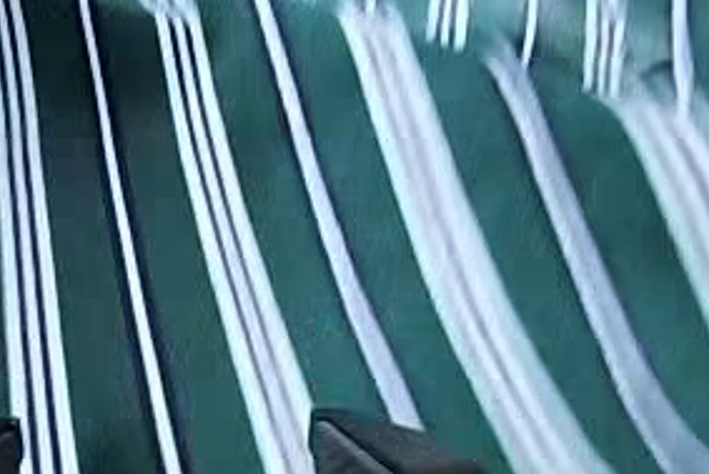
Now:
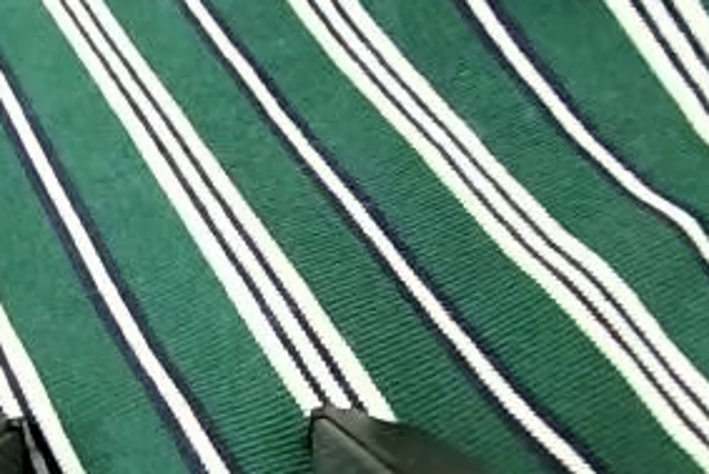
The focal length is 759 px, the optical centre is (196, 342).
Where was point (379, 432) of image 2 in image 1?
on the gripper
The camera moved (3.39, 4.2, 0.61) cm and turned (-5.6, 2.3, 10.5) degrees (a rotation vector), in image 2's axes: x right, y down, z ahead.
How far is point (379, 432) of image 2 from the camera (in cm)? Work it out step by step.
Match in image 1: it moves with the camera, so can't triangulate
Depth by eye ≈ 8.2 cm
